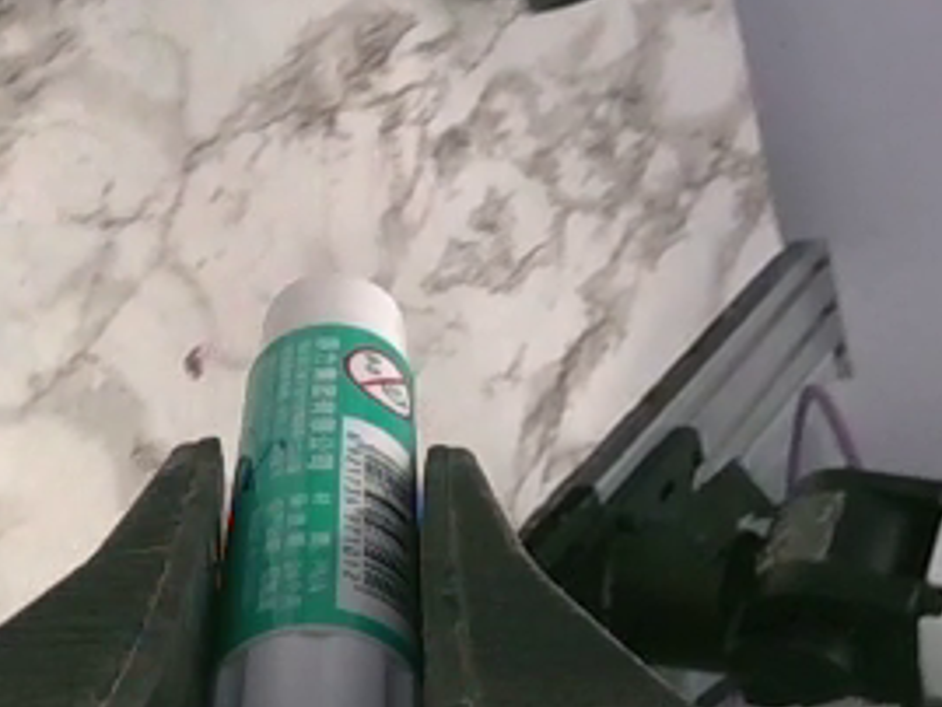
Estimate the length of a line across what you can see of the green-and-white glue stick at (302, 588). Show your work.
True size ≈ 1.4 cm
Opposite edges: (225, 588), (414, 588)
Apparent size = 414 - 225 = 189 px
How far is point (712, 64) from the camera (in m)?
0.729
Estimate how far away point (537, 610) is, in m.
0.096
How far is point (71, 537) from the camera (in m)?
0.381
